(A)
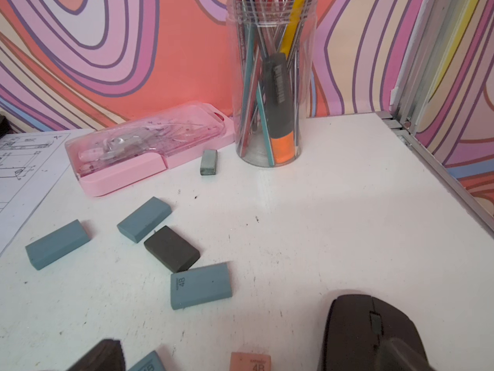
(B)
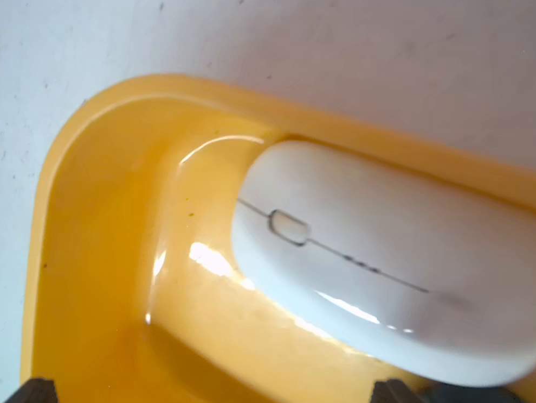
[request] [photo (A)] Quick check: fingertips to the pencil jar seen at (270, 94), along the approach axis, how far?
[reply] 23.6 cm.
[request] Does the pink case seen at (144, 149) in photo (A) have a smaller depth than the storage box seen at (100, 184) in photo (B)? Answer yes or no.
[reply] No.
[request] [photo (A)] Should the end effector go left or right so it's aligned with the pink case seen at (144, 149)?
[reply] Left.
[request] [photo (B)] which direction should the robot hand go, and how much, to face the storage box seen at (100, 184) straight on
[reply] Left 4.9 cm, up 2.9 cm.
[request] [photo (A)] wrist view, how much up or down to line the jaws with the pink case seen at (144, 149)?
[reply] Up 0.2 cm.
